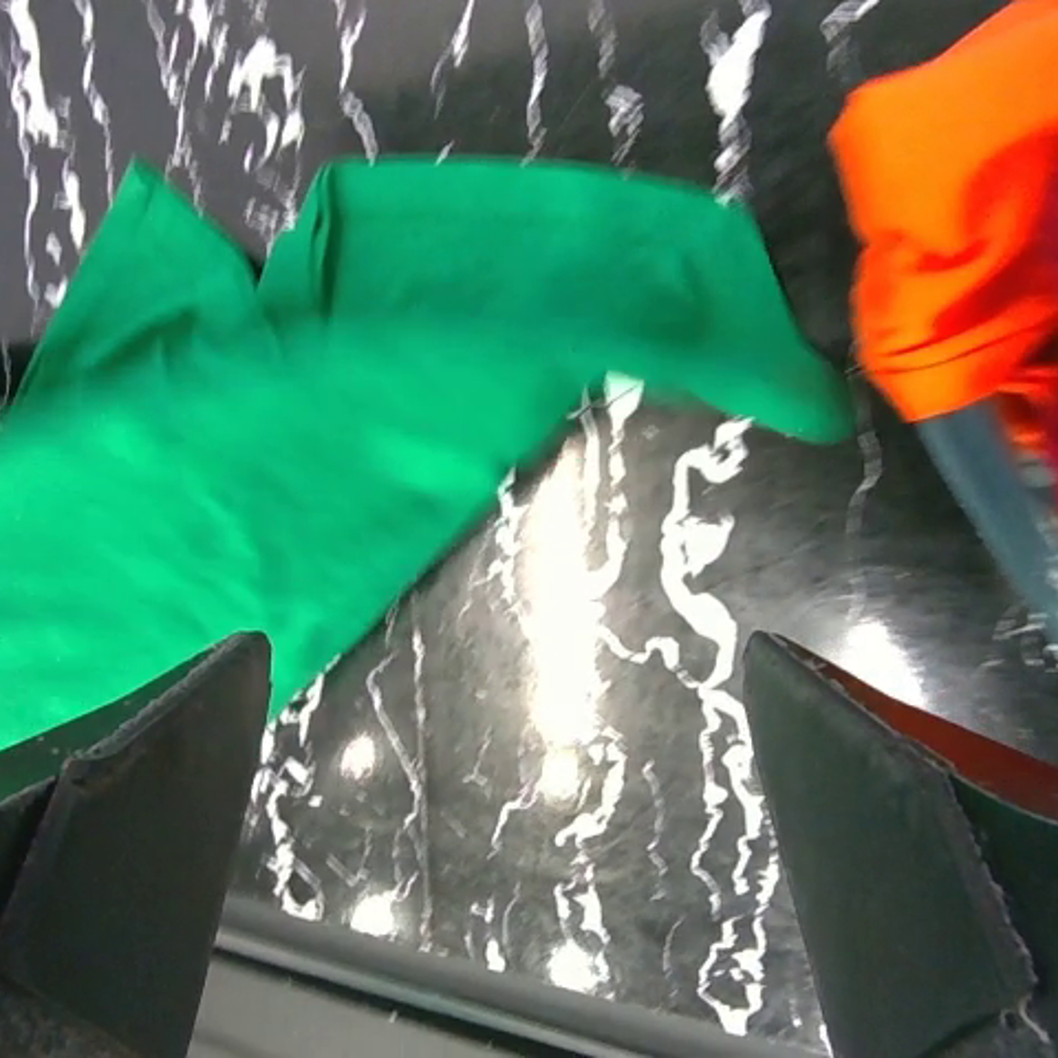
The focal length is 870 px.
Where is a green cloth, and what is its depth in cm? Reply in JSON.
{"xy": [228, 452], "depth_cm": 36.1}
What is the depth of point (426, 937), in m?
0.397
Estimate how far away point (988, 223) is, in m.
0.182
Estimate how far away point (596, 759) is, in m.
0.344
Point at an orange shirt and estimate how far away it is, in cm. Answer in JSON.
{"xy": [948, 144], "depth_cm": 17.9}
